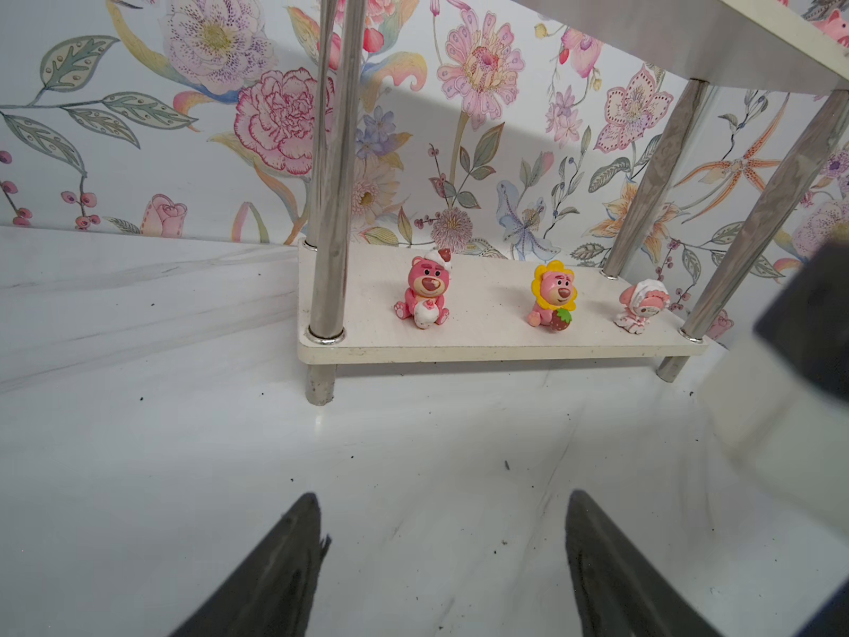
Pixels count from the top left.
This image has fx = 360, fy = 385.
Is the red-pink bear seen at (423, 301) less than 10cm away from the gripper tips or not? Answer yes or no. No
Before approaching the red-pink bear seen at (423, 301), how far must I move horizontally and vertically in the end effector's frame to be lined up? Left by 1.5cm and down by 4.8cm
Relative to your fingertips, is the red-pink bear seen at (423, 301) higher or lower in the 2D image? Higher
